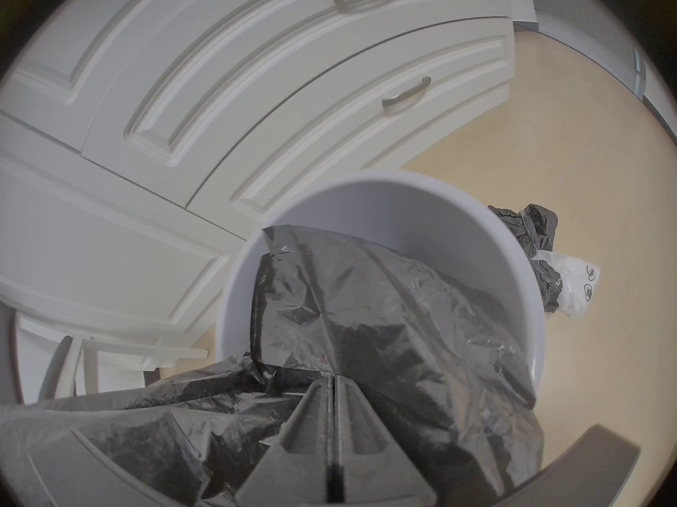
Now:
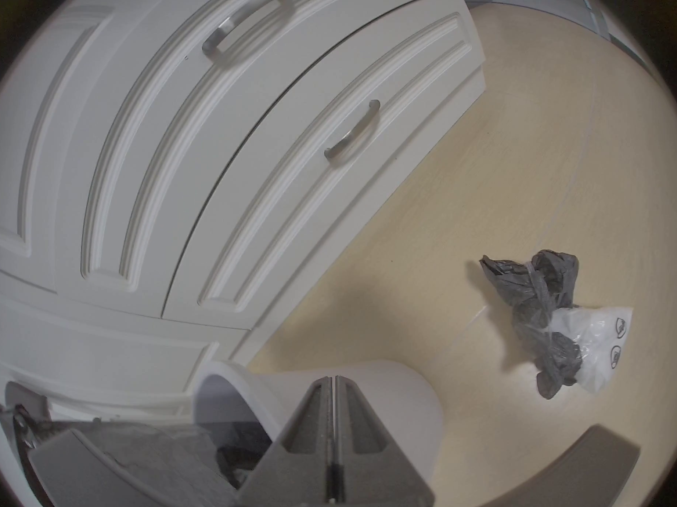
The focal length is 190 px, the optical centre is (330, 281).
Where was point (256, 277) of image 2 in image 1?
[291, 190]
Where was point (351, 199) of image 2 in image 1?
[388, 147]
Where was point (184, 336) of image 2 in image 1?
[199, 239]
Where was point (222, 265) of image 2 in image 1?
[268, 165]
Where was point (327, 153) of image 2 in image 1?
[384, 102]
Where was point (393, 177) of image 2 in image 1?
[421, 141]
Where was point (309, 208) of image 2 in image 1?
[356, 141]
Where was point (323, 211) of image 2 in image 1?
[364, 148]
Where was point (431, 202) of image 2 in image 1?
[448, 169]
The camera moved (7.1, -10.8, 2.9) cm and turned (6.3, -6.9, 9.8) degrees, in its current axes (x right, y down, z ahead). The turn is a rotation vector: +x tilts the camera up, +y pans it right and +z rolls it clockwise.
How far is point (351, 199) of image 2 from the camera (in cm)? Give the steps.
Same point in image 1: (388, 147)
Lens distortion: too large to triangulate
Depth ≈ 29.4 cm
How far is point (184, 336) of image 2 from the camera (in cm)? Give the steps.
Same point in image 1: (199, 239)
Lens distortion: too large to triangulate
Depth ≈ 30.0 cm
